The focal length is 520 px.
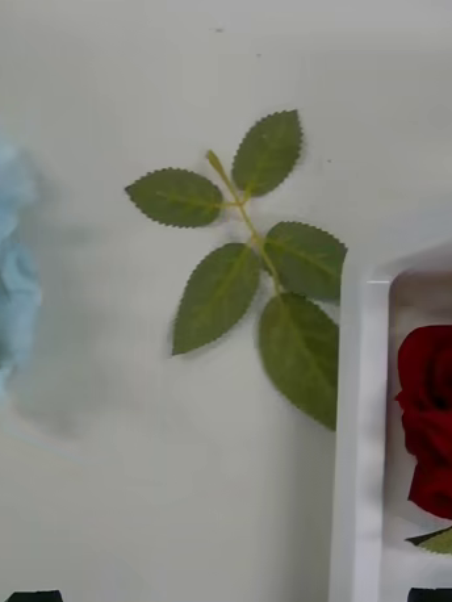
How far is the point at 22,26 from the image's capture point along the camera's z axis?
10.07 inches

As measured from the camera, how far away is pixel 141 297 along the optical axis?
0.819 ft

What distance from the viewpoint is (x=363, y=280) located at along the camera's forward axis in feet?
0.708

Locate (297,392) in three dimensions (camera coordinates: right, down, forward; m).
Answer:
(0.035, 0.044, 0.247)

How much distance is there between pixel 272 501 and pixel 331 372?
0.228 feet

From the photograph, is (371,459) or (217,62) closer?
(371,459)

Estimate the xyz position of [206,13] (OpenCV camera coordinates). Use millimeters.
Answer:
(-9, -137, 260)

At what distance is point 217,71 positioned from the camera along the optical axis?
0.848ft

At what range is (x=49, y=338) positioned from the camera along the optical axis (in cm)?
24.7

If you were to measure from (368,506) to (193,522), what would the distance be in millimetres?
86

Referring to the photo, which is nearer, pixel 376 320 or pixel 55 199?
pixel 376 320

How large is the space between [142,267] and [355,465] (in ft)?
0.435

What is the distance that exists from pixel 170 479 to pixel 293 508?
6.2cm

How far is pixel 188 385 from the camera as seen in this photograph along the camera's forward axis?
9.76 inches

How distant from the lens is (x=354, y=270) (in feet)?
0.724

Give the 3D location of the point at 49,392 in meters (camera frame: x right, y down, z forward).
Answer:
(-0.085, 0.044, 0.245)

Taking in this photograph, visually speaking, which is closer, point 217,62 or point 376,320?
point 376,320

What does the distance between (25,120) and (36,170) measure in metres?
0.024

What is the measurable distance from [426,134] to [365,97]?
3.5 centimetres

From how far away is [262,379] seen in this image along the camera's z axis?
9.81 inches

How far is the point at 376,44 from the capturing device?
26.2cm
